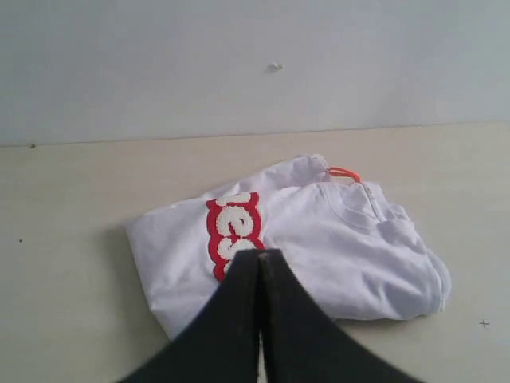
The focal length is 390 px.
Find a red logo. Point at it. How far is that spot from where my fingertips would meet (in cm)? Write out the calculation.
Where the fingertips would meet: pixel (259, 278), depth ≈ 12.0 cm
Red logo: pixel (234, 223), depth ≈ 47.7 cm
Ahead = object depth - fingertip depth = 47.7 - 12.0 = 35.7 cm
Right of the fingertips ≈ -2.5 cm
Down from the fingertips ≈ 2.8 cm
Straight-line distance = √(ahead² + right² + down²) = √(35.7² + (-2.5)² + 2.8²) = 35.9 cm
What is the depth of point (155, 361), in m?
0.065
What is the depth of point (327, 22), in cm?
57.7
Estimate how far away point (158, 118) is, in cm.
64.1
